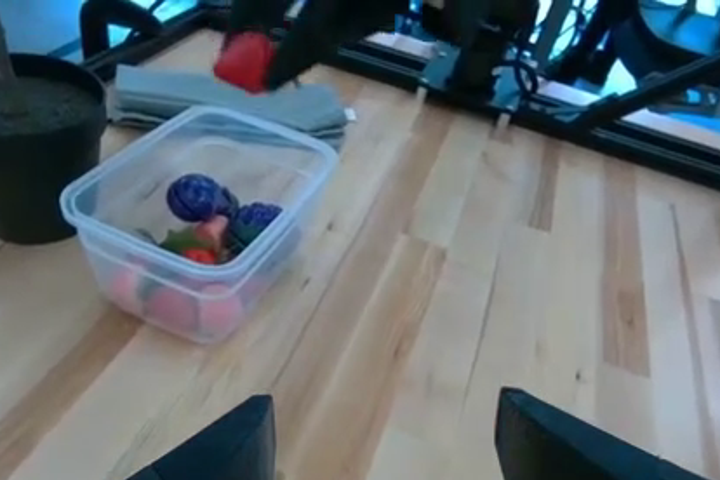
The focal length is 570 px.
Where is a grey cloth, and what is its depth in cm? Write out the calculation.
Pixel: (157, 93)
Edge pixels: (117, 95), (347, 117)
Size in the image = √((347 - 117)² + (117 - 95)²) = 231 px
True size ≈ 23.0 cm
Distance = focal length × true size / size in the image = 570 × 23.0 / 231 = 56.8 cm
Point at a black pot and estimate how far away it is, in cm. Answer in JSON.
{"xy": [9, 171], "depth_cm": 35.8}
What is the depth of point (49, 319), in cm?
37.2
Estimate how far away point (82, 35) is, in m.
0.678
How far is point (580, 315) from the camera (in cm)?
46.7
